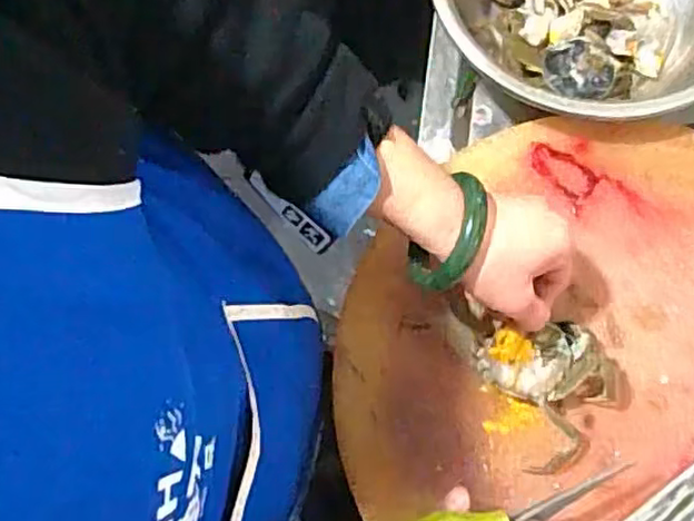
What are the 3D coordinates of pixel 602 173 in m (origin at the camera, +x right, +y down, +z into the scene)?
(0.204, -0.070, 0.547)

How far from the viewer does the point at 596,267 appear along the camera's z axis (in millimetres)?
532

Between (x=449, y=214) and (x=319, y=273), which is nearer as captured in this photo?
(x=449, y=214)

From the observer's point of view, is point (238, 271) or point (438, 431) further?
point (438, 431)

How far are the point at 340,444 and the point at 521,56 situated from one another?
346 mm

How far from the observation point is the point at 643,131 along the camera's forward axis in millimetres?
553

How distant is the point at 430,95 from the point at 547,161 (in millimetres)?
128

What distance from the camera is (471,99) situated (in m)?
0.62

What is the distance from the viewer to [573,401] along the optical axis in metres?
0.51

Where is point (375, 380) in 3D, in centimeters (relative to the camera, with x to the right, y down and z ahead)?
(2.2, 8.7, 52.8)

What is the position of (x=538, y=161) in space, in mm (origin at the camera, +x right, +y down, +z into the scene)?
(153, -79, 553)

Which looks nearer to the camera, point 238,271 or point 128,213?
point 128,213

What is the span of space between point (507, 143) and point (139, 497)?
40.1 cm

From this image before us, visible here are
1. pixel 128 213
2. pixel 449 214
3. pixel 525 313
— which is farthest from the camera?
pixel 525 313

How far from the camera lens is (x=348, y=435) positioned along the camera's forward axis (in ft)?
1.72

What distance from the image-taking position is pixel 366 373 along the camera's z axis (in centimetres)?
52.9

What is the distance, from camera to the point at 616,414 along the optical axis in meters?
0.51

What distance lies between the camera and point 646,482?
0.49 m

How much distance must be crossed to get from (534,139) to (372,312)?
190mm

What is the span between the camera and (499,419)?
1.680 feet

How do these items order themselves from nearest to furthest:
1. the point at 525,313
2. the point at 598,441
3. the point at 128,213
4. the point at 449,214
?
the point at 128,213 < the point at 449,214 < the point at 525,313 < the point at 598,441

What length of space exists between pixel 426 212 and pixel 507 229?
65 mm

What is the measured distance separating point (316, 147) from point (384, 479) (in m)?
0.25
